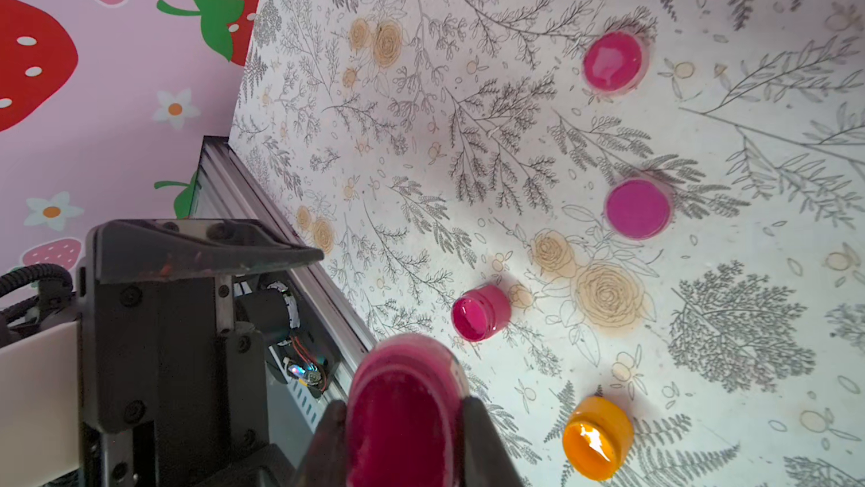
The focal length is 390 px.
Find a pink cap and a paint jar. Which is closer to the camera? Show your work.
Pink cap: pixel (636, 207), depth: about 21.7 cm
Paint jar: pixel (403, 432), depth: about 8.2 cm
Depths: 8.2 < 21.7
Closer to the camera: paint jar
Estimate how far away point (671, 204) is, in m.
0.211
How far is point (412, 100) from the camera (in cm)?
33.2
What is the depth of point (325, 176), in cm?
41.9
